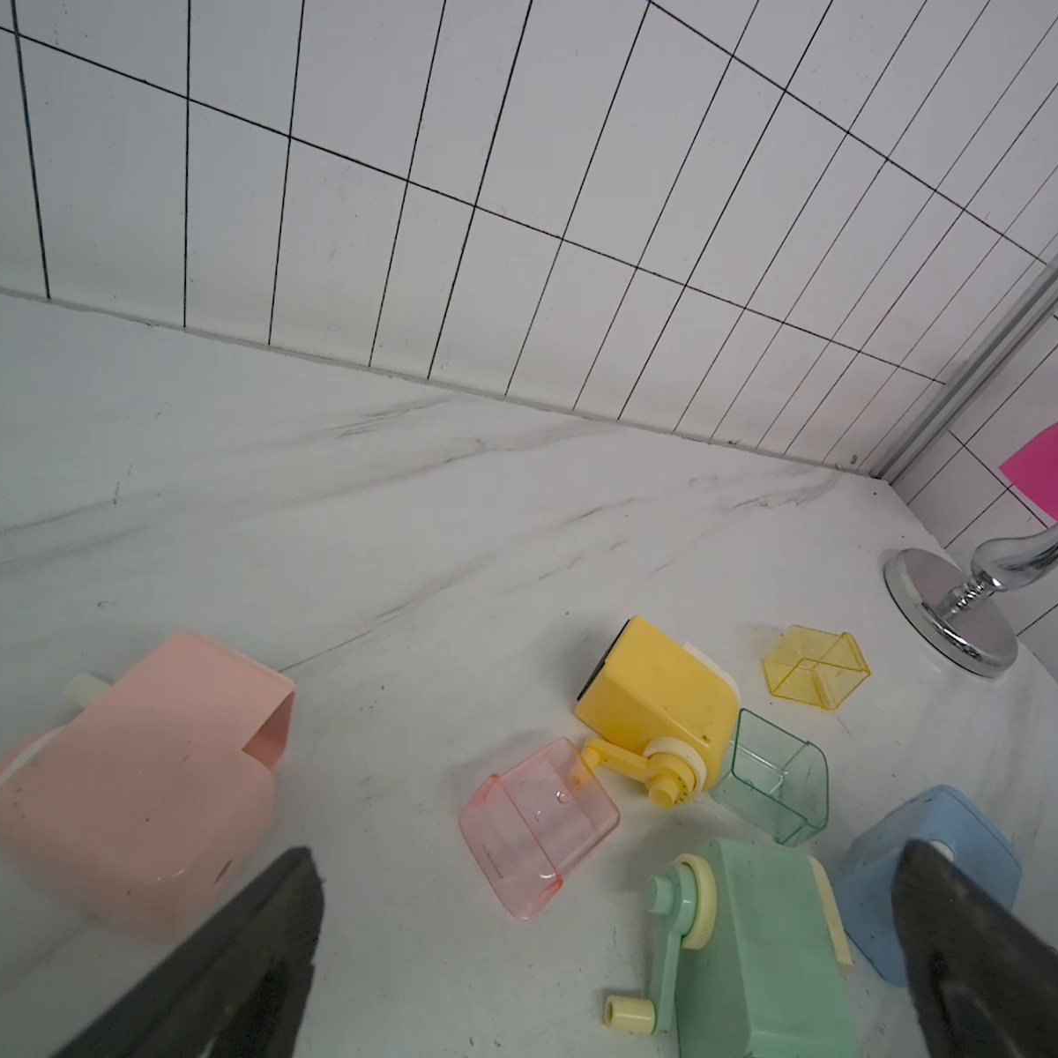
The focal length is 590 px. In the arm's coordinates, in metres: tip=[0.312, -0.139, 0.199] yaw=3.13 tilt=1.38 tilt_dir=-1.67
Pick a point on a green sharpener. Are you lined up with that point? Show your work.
Green sharpener: at (760, 942)
Where the gripper would land if lowered vertically: below the picture
Offset right in the picture ≈ 0.139 m
Offset up in the picture ≈ 0.048 m
Picture right, in the arm's axes = (cos(yaw), sin(yaw)) = (cos(3.13), sin(3.13)) = (-1.000, 0.012)
Picture up, in the arm's axes = (-sin(yaw), cos(yaw)) = (-0.012, -1.000)
Move = offset right × picture right + offset up × picture up = 0.139 × (-1.000, 0.012) + 0.048 × (-0.012, -1.000) = (-0.140, -0.046) m
New position = tip + move = (0.312, -0.139) + (-0.140, -0.046) = (0.172, -0.185) m
Distance to move = √((-0.140)² + (-0.046)²) = 0.147 m
Lined up (within 0.02 m)? 0.147 ≥ 0.02, so no
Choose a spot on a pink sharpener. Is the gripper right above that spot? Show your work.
Pink sharpener: at (136, 787)
Where the gripper would land if lowered vertically: below the picture
Offset right in the picture ≈ -0.094 m
Offset up in the picture ≈ 0.056 m
Picture right, in the arm's axes = (cos(yaw), sin(yaw)) = (cos(3.13), sin(3.13)) = (-1.000, 0.012)
Picture up, in the arm's axes = (-sin(yaw), cos(yaw)) = (-0.012, -1.000)
Move = offset right × picture right + offset up × picture up = -0.094 × (-1.000, 0.012) + 0.056 × (-0.012, -1.000) = (0.093, -0.057) m
New position = tip + move = (0.312, -0.139) + (0.093, -0.057) = (0.405, -0.196) m
Distance to move = √(0.093² + (-0.057)²) = 0.109 m
Lined up (within 0.02 m)? 0.109 ≥ 0.02, so no
